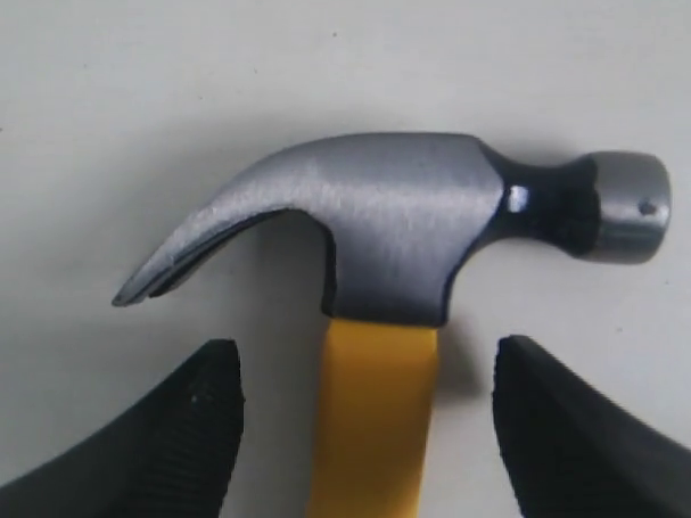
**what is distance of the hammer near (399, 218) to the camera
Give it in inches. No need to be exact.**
4 inches or so.

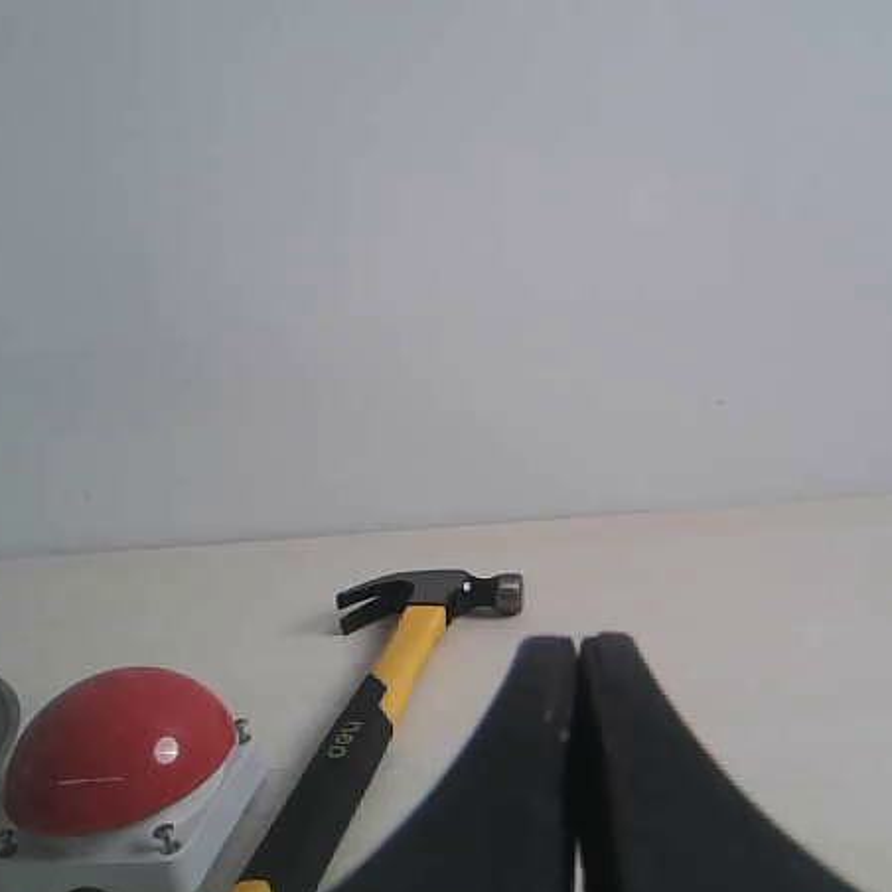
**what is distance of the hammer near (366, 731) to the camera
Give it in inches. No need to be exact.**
18 inches or so.

